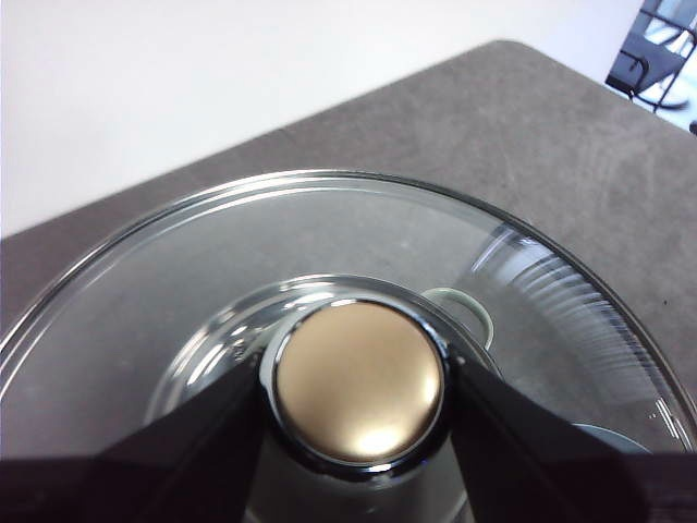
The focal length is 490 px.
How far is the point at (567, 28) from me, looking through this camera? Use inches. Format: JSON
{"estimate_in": 44.7}
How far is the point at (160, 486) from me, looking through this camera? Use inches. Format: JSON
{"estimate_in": 2.7}
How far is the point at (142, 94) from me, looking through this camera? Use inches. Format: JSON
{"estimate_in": 22.4}
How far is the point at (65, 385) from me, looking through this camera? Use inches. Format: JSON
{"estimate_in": 6.5}
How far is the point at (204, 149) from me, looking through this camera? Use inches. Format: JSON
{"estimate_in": 26.8}
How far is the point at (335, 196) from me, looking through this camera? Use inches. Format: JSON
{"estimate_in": 8.3}
